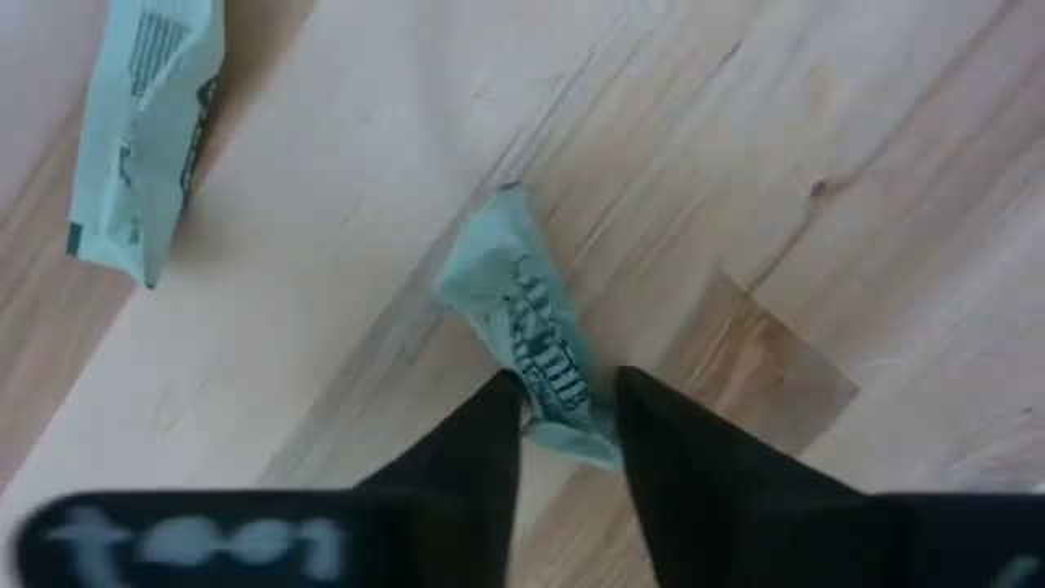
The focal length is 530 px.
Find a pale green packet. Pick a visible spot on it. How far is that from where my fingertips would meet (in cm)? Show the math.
Where the fingertips would meet: pixel (575, 393), depth ≈ 11.0 cm
Pale green packet: pixel (160, 54), depth ≈ 9.6 cm
Ahead = object depth - fingertip depth = 9.6 - 11.0 = -1.4 cm
Right of the fingertips ≈ -7.7 cm
Down from the fingertips ≈ -6.4 cm
Distance = √(ahead² + right² + down²) = √((-1.4)² + (-7.7)² + (-6.4)²) = 10.1 cm
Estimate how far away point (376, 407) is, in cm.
11.1
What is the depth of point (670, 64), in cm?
9.7
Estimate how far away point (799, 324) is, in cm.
10.6
